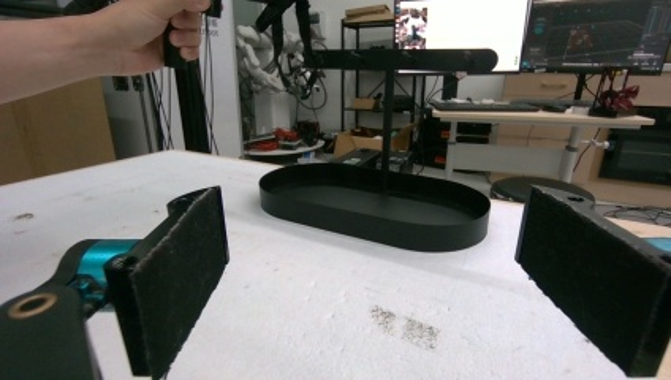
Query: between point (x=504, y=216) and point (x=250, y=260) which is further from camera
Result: point (x=504, y=216)
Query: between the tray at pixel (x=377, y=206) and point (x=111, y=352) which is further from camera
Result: tray at pixel (x=377, y=206)
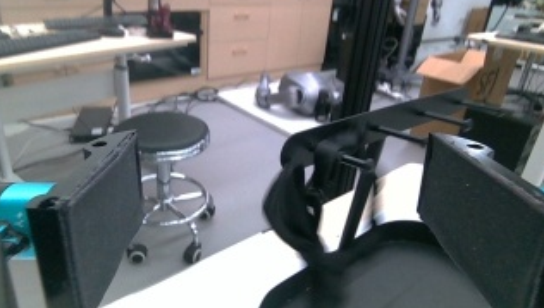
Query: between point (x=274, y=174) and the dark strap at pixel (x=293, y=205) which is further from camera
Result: point (x=274, y=174)
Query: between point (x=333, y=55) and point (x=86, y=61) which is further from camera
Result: point (x=333, y=55)
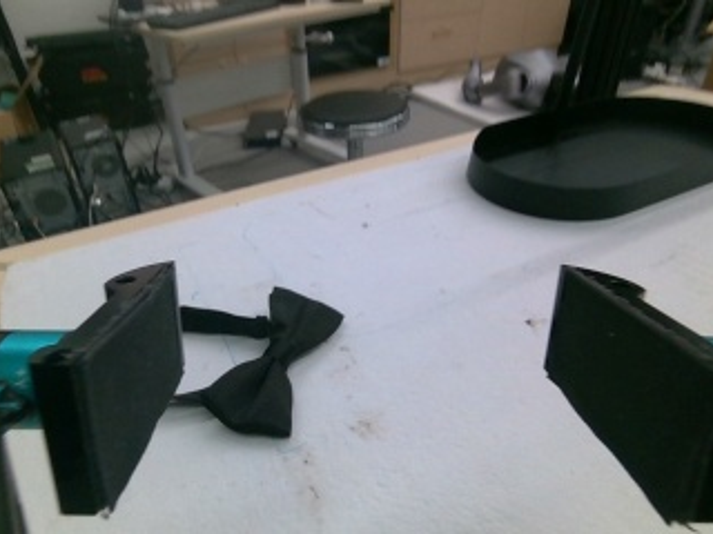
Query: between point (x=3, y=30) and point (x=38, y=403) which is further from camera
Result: point (x=3, y=30)
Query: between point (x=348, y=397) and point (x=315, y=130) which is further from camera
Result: point (x=315, y=130)
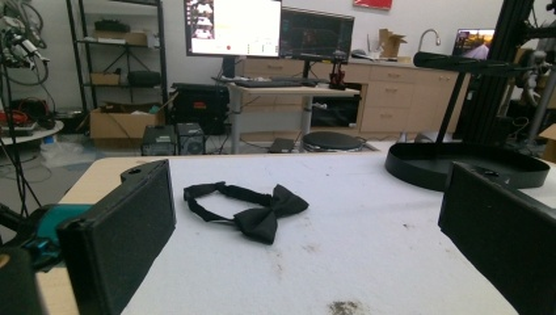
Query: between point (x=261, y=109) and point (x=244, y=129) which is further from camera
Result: point (x=261, y=109)
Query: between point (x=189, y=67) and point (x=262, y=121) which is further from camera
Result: point (x=189, y=67)
